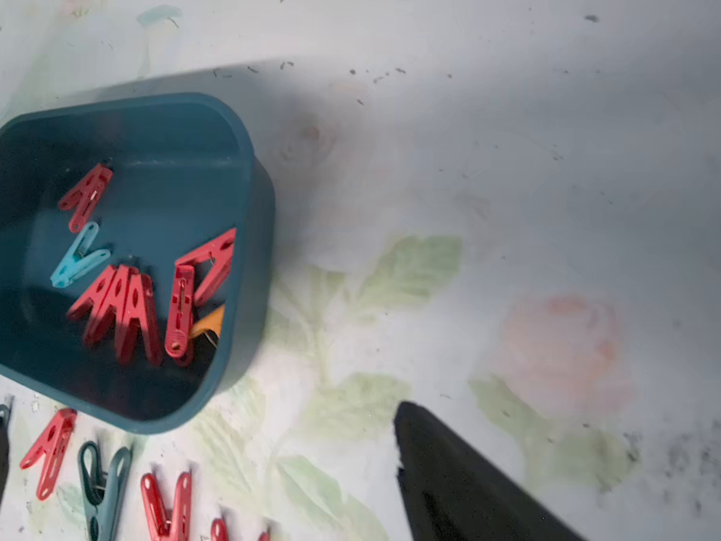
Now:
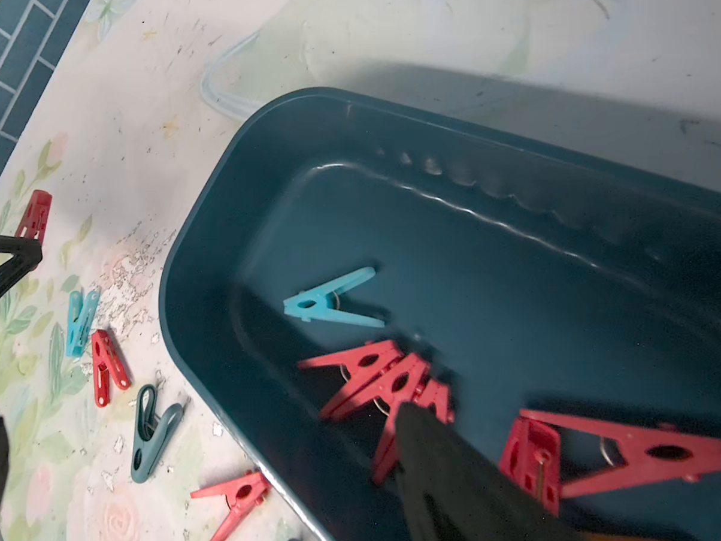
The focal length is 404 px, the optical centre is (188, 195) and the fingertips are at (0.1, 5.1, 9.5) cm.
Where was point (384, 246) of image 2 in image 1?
[102, 207]
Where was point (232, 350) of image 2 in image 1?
[30, 336]
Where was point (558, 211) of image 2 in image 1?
[178, 139]
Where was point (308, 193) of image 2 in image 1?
[56, 200]
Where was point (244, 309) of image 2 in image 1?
[34, 302]
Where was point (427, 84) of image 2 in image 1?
[107, 94]
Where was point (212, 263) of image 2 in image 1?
out of view
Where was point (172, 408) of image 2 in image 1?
out of view
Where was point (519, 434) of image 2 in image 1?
[173, 277]
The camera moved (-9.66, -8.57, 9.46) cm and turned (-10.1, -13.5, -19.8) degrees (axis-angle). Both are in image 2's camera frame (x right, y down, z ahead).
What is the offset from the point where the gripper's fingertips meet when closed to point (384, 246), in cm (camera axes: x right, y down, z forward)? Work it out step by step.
In image 1: (102, 207)
Lens distortion: small
Corrected for the turn = (102, 207) rotated by (10.1, 13.5, 19.8) degrees = (210, 123)
Shift in x = 210 - 384 = -174 px
Pixels from centre = 210 - 188 = 22 px
Depth = (focal length * move right - pixels from centre * move ahead) / shift = (404 * (-9.66) - 22 * 9.46) / (-174) = (-3902.64 - 208.12) / (-174) = -4110.76 / (-174) = 23.6 cm
Right of the camera ~ 11.4 cm
Down from the camera ~ 2.7 cm
From the fingertips = (right, down, depth) - fingertips = (11.4, 2.7, 23.6) - (0.1, 5.1, 9.5) = (11.3, -2.4, 14.1) cm
Would the fingertips close on that exact spot? no
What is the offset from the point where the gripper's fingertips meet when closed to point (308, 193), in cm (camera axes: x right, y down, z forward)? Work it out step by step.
In image 1: (56, 200)
Lens distortion: small
Corrected for the turn = (56, 200) rotated by (10.1, 13.5, 19.8) degrees = (170, 103)
Shift in x = 170 - 308 = -138 px
Pixels from centre = 170 - 188 = -18 px
Depth = (focal length * move right - pixels from centre * move ahead) / shift = (404 * (-9.66) - (-18) * 9.46) / (-138) = (-3902.64 - (-170.28)) / (-138) = -3732.36 / (-138) = 27.0 cm
Right of the camera = (x - centre x) * depth / focal length = (308 - 188) * 27.0 / 404 = 8.0 cm
Down from the camera = (y - centre y) * depth / focal length = (193 - 195) * 27.0 / 404 = -0.1 cm
From the fingertips = (right, down, depth) - fingertips = (8.0, -0.1, 27.0) - (0.1, 5.1, 9.5) = (7.9, -5.2, 17.5) cm
Would the fingertips close on that exact spot? no
